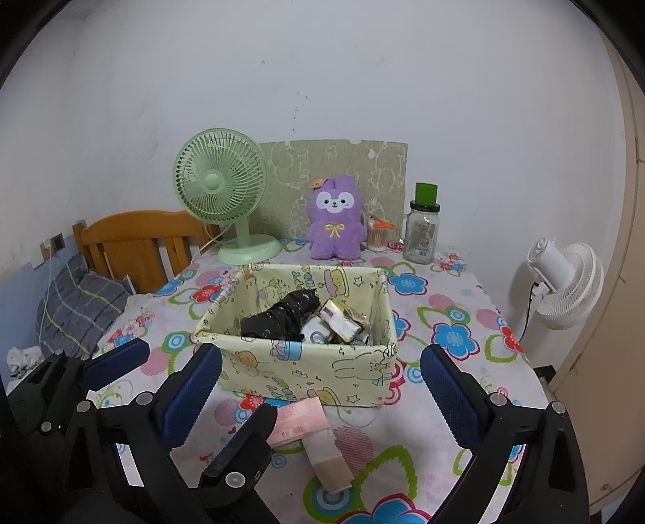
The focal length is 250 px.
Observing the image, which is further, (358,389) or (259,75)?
(259,75)

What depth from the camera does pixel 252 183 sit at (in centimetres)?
46.8

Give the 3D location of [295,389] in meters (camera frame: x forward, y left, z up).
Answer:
(0.236, 0.026, -0.117)

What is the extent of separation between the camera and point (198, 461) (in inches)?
7.02

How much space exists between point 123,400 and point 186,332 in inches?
6.35

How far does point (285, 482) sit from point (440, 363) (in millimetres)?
192

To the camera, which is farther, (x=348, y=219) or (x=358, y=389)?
(x=348, y=219)

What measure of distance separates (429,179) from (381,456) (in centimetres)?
64.1

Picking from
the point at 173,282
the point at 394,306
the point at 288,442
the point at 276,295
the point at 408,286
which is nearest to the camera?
the point at 288,442

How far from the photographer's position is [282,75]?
50.1cm

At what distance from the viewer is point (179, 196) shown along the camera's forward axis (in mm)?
476

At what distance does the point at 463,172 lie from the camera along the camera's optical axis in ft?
1.85

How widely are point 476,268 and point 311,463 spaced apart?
2.434 feet

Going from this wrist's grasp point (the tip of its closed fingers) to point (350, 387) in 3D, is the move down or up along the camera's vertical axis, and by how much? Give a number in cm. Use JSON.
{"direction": "down", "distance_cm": 7.2}

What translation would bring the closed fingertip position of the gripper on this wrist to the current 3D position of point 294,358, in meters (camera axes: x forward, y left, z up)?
(0.080, 0.024, -0.036)

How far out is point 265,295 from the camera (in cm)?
36.2

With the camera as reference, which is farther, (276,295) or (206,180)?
(206,180)

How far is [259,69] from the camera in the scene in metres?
0.49

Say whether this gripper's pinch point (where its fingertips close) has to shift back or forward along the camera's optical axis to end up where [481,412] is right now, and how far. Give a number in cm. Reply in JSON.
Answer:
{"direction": "back", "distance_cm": 7.1}

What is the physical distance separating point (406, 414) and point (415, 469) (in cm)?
6.9

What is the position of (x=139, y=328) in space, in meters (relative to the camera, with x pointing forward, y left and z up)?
(0.359, 0.330, -0.095)

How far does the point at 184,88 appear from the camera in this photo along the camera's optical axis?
0.52m

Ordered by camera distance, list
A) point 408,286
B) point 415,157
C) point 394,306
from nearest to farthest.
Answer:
point 394,306
point 408,286
point 415,157

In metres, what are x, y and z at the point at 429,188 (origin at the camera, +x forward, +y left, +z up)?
(0.482, -0.238, 0.191)

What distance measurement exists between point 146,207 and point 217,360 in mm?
907

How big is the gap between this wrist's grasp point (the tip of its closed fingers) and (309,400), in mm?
135

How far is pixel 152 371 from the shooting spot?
28.0 centimetres
